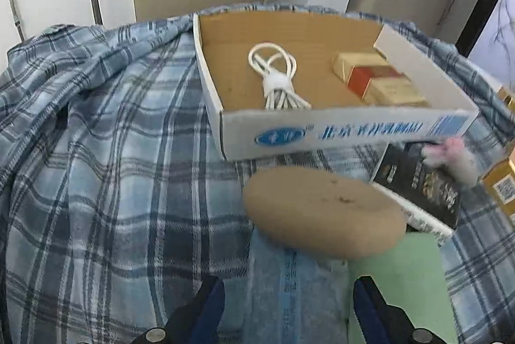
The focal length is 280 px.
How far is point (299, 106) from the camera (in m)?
0.19
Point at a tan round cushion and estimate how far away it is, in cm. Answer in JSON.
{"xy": [307, 209], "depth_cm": 10.5}
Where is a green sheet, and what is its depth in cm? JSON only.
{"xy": [409, 279], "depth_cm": 12.8}
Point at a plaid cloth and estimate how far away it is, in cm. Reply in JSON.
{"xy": [86, 204], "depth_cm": 12.5}
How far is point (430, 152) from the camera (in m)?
0.20
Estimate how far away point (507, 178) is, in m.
0.10
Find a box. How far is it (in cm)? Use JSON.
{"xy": [245, 130], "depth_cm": 14.8}
